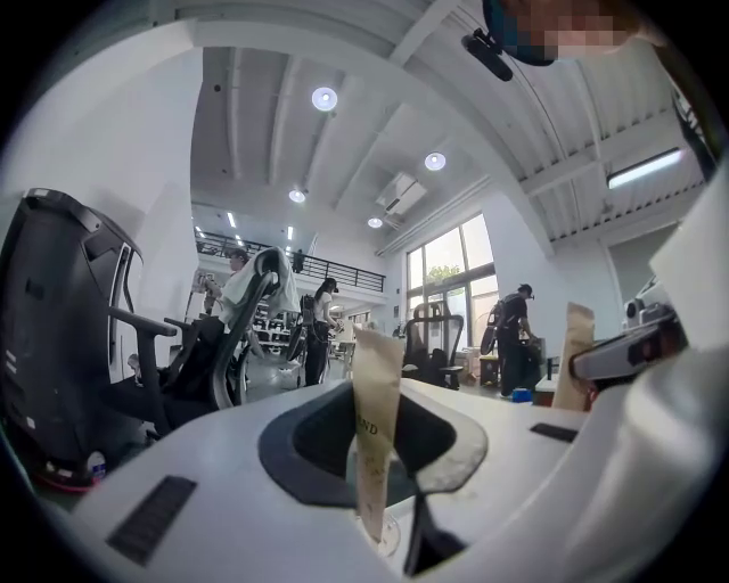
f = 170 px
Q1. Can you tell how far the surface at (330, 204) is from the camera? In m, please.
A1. 6.04 m

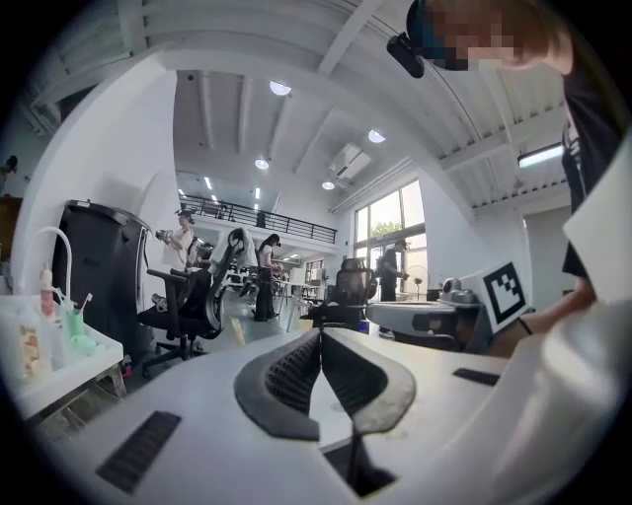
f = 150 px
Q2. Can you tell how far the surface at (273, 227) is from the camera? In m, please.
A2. 6.08 m

